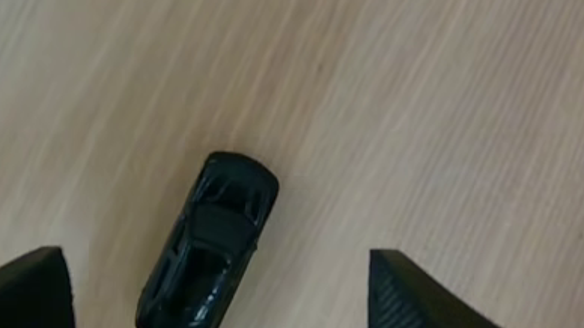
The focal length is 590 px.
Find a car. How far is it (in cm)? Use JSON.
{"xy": [212, 241], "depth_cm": 18.8}
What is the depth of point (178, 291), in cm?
18.5
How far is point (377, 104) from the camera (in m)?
0.215
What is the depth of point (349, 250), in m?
0.214
